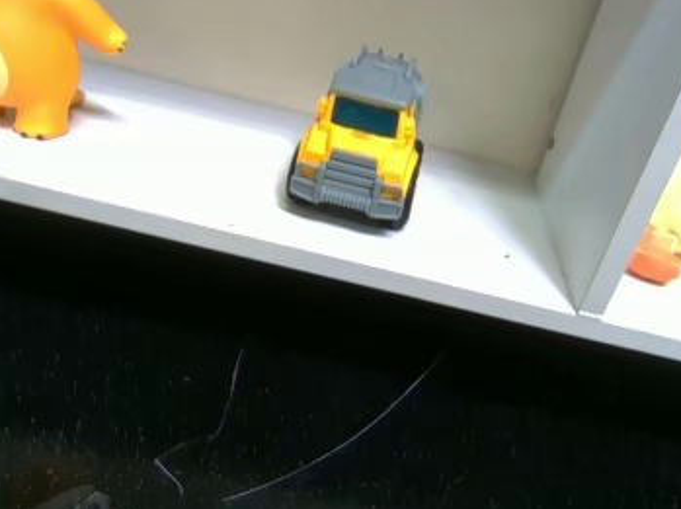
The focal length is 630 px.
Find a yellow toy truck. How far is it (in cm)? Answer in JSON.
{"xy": [361, 149], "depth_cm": 29.5}
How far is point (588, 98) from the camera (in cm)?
38.0
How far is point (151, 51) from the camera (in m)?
0.439
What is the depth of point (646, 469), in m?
0.367
